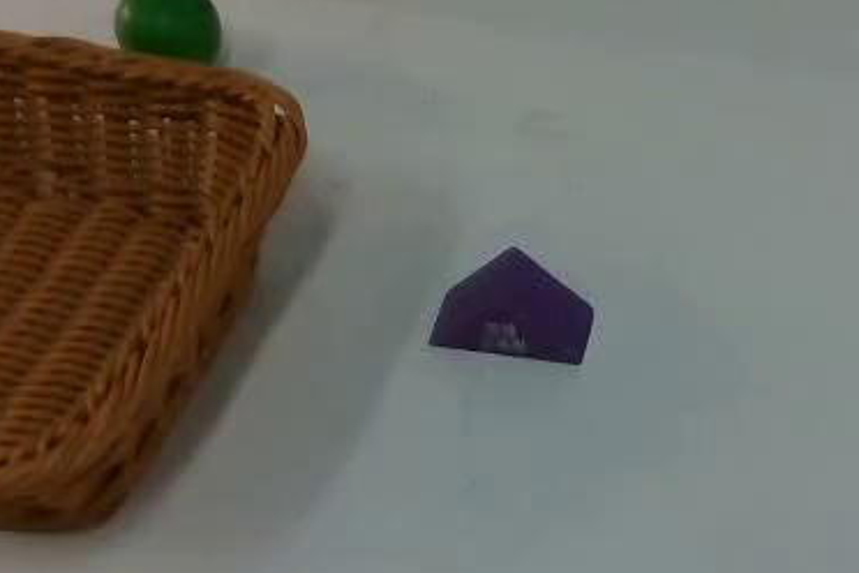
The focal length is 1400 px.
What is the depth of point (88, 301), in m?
0.523
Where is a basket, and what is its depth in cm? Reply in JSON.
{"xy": [259, 155], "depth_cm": 49.5}
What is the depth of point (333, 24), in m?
0.661
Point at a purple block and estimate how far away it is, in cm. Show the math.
Location: (513, 310)
Edge pixels: (447, 293), (591, 313)
Apparent span = sqrt((591 - 447)^2 + (313 - 293)^2) = 145 px
Real span: about 5.4 cm
Distance = focal length * real span / apparent span = 1400 * 5.4 / 145 = 52.1 cm
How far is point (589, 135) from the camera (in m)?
0.604
